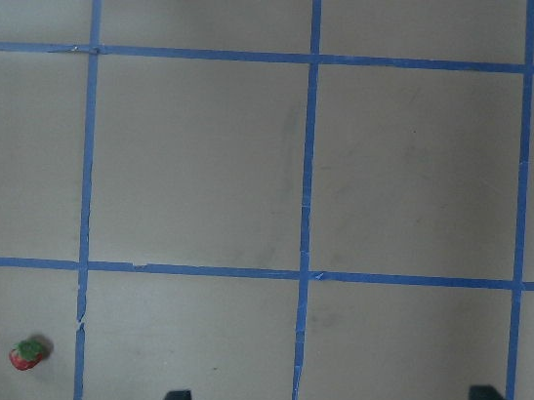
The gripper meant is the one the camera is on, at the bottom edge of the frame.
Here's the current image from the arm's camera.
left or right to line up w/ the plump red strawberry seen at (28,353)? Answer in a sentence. Horizontally, the plump red strawberry seen at (28,353) is offset from the gripper to the left.
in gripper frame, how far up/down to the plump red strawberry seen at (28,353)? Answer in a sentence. In gripper coordinates, the vertical correction needed to align with the plump red strawberry seen at (28,353) is 10.1 cm down.
